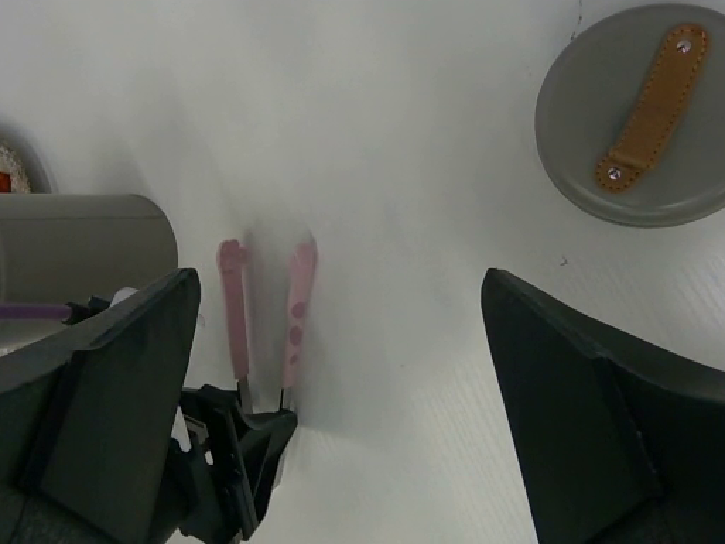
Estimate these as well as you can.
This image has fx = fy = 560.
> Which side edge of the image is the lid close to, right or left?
right
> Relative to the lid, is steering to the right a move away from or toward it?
toward
